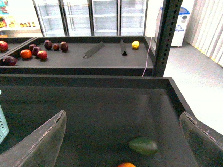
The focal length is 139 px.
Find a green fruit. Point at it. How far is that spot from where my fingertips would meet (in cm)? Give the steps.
Where the fingertips would meet: at (122, 116), depth ≈ 10.0 cm
Green fruit: at (143, 145), depth ≈ 45.8 cm
Forward = object depth - fingertip depth = 45.8 - 10.0 = 35.8 cm
Right of the fingertips ≈ 9.9 cm
Down from the fingertips ≈ 17.8 cm
Distance = √(forward² + right² + down²) = √(35.8² + 9.9² + 17.8²) = 41.2 cm
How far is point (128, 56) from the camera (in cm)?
118.0
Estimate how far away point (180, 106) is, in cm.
61.3
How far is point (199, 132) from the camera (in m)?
0.080
